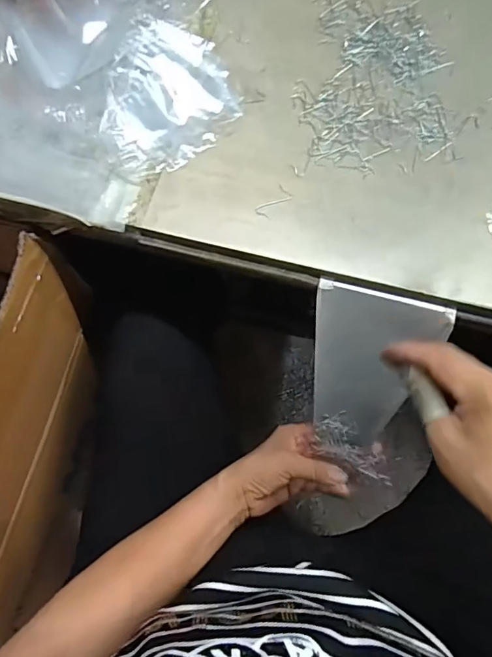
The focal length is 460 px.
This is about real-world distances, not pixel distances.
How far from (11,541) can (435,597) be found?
440 mm

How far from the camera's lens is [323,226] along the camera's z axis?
0.41m

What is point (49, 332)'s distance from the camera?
49.9cm

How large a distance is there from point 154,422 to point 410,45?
1.571ft

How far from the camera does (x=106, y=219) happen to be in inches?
16.57

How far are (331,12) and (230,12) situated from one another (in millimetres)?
105

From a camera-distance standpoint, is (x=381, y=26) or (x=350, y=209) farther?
(x=381, y=26)

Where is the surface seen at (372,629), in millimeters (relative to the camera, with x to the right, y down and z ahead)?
(84, 198, 304)

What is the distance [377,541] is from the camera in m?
0.45

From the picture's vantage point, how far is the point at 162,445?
1.722 ft

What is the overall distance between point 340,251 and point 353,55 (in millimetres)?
211

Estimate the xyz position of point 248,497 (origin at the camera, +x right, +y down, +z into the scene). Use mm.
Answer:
(2, 163, 445)

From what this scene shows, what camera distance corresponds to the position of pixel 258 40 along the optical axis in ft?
1.54

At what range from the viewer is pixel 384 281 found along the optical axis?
39.3 centimetres

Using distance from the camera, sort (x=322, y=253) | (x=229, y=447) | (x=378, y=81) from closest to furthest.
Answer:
1. (x=322, y=253)
2. (x=378, y=81)
3. (x=229, y=447)

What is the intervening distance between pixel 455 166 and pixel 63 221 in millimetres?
366

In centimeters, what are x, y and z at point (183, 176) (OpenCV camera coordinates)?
(-5.8, -14.1, 42.8)

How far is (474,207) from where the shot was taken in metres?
0.41

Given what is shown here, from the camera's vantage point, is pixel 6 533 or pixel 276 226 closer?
pixel 276 226

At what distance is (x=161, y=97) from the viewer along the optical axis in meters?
0.45

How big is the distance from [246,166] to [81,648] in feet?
1.37

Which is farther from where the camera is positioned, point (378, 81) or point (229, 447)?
point (229, 447)

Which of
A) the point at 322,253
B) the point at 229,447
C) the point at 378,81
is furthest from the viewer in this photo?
the point at 229,447
